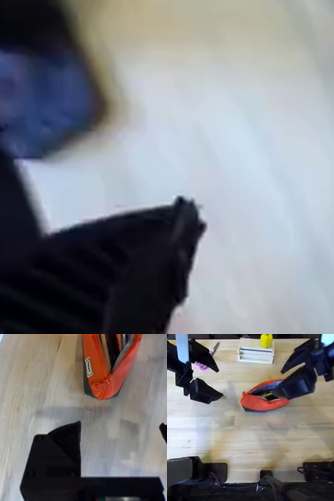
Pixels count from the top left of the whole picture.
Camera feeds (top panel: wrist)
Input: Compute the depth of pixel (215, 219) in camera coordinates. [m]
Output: 0.500 metres
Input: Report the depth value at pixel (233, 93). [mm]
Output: 502 millimetres
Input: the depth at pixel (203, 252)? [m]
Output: 0.502 metres
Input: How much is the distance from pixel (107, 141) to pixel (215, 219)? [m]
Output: 0.090 metres
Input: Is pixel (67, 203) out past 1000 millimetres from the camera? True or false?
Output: False
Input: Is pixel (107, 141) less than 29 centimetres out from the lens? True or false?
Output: False
